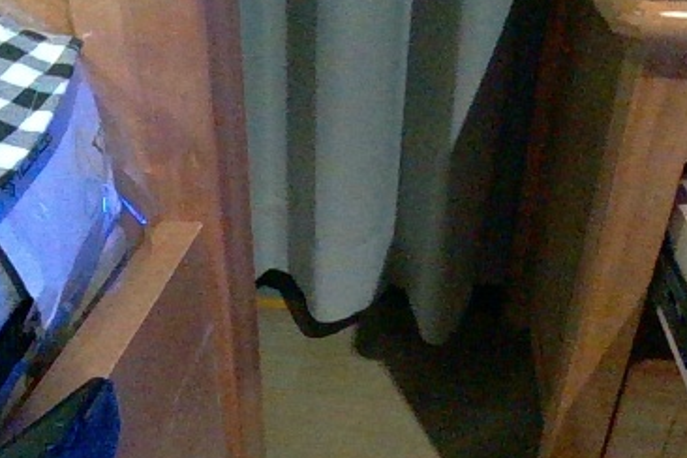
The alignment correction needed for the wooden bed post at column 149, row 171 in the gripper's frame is 10 centimeters to the left and 7 centimeters down.
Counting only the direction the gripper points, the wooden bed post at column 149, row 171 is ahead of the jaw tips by 25 centimeters.
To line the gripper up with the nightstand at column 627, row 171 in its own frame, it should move 15 centimeters to the right and 10 centimeters down.
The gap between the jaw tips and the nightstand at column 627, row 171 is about 36 centimeters.
